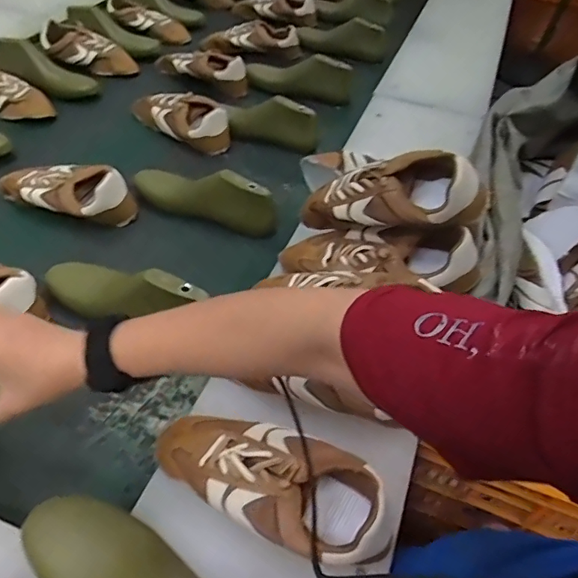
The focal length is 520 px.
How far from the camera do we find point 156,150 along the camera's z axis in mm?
1007

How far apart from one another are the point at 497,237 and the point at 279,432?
0.394 meters

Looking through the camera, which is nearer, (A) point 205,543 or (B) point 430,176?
(A) point 205,543

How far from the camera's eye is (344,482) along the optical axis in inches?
19.93

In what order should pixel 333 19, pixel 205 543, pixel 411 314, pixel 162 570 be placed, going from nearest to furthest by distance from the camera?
pixel 411 314 → pixel 162 570 → pixel 205 543 → pixel 333 19

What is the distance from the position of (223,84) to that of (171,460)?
0.886 metres

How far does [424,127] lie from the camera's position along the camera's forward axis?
1.080 metres

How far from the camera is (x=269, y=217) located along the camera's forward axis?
0.812 meters

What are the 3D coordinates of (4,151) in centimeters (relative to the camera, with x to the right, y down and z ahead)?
(-50.7, -24.5, 91.7)

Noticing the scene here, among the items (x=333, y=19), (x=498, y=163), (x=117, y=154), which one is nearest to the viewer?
(x=498, y=163)

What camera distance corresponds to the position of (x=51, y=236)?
0.839 meters

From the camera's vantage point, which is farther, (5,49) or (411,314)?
(5,49)

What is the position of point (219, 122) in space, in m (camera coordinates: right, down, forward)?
(-0.131, -0.314, 0.971)

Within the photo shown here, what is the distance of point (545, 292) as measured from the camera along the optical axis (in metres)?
0.702

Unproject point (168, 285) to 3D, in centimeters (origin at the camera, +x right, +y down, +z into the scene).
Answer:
(-14.9, -0.4, 63.9)

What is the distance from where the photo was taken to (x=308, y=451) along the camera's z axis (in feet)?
1.565

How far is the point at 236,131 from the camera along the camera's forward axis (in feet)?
3.410

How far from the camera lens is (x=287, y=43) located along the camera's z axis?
4.322ft

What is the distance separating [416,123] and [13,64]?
2.821 feet

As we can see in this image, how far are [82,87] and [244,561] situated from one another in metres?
1.024

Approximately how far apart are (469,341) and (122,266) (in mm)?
694

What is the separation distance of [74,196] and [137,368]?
0.514m

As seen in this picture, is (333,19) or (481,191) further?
(333,19)
